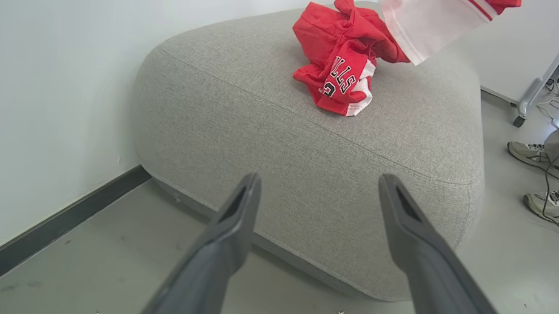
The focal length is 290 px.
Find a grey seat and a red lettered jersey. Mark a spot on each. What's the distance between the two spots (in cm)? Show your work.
Grey seat: at (319, 141), depth ≈ 37.6 cm
Red lettered jersey: at (343, 56), depth ≈ 35.5 cm
Difference across the image ≈ 10.5 cm
Depth difference = 37.6 − 35.5 = 2.1 cm
Distance = √(difference across the image² + depth difference²) = √(10.5² + 2.1²) = 10.7 cm
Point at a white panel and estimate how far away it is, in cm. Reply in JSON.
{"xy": [434, 8], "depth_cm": 37.9}
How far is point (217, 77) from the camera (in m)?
0.402
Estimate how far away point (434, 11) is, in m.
0.381
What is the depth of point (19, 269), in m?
0.430
